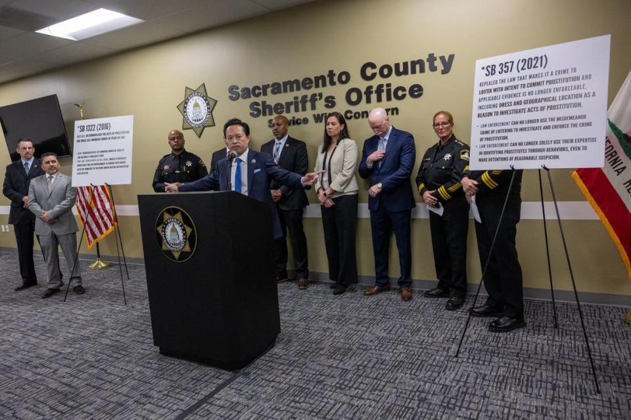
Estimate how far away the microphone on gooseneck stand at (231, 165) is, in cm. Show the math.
Endpoints: (233, 151), (230, 189)
True size ≈ 30.9 cm
Size in the image = √((233 − 230)² + (189 − 151)²) = 38 px
Focal length ≈ 420 px
Distance from the camera = focal length × true size / size in the image = 420 × 30.9 / 38 = 341.5 cm
